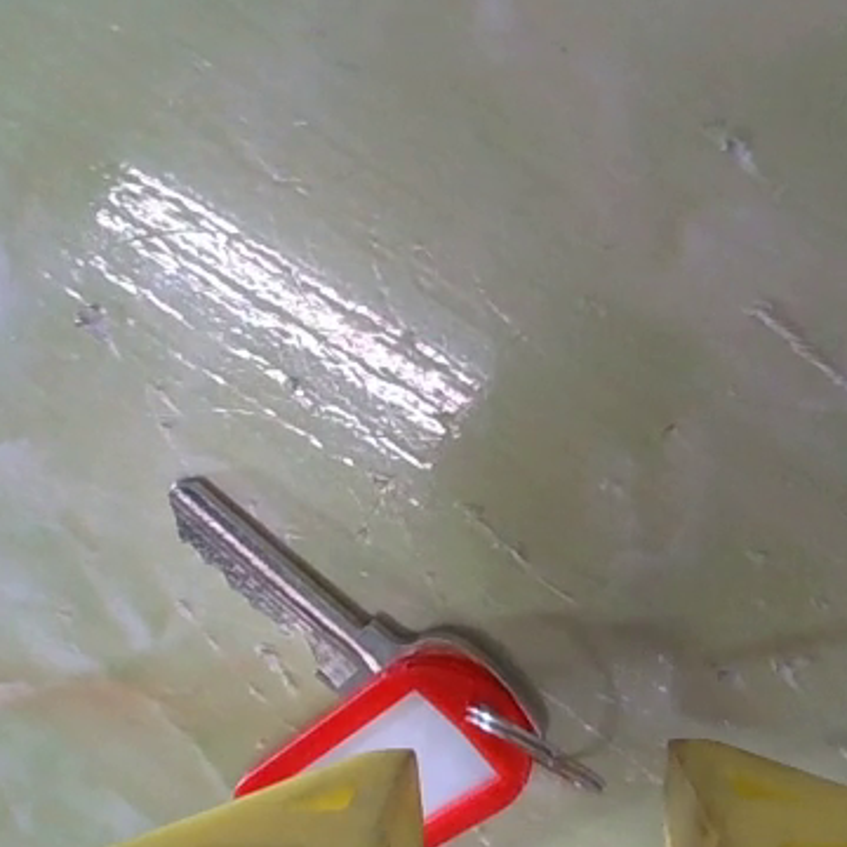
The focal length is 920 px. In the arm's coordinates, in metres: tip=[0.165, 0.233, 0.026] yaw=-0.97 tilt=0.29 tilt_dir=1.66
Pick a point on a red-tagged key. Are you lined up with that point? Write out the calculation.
Red-tagged key: pixel (368, 676)
Going straight down, the gripper lands at: (573, 704)
Offset right in the image ≈ -0.025 m
Offset up in the image ≈ 0.003 m
Image right, in the arm's axes = (cos(yaw), sin(yaw)) = (cos(-0.97), sin(-0.97)) = (0.565, -0.825)
Image up, in the arm's axes = (-sin(yaw), cos(yaw)) = (0.825, 0.565)
Move = offset right × image right + offset up × image up = -0.025 × (0.565, -0.825) + 0.003 × (0.825, 0.565) = (-0.012, 0.022) m
Goal = tip + move = (0.165, 0.233) + (-0.012, 0.022) = (0.153, 0.255) m
Length of the move = √((-0.012)² + 0.022²) = 0.025 m
Lined up (within 0.02 m)? 0.025 ≥ 0.02, so no
